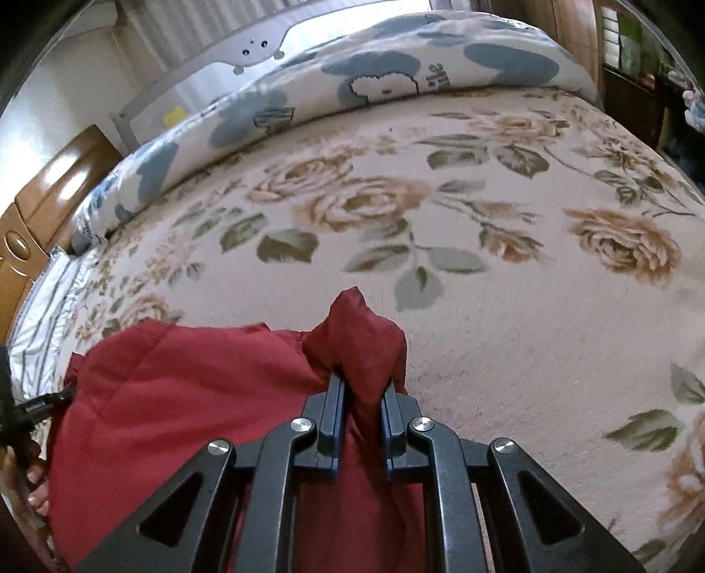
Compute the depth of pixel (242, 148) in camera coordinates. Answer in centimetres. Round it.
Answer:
I'd say 57 centimetres.
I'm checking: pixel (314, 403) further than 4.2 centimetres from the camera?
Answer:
Yes
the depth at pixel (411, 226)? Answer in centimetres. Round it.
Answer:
I'd estimate 26 centimetres.
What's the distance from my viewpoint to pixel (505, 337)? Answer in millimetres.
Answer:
Its depth is about 176 millimetres.
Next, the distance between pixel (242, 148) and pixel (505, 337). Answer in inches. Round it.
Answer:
Straight line: 28 inches.
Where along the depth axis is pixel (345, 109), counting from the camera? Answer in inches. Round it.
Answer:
The camera is 21 inches from pixel (345, 109).
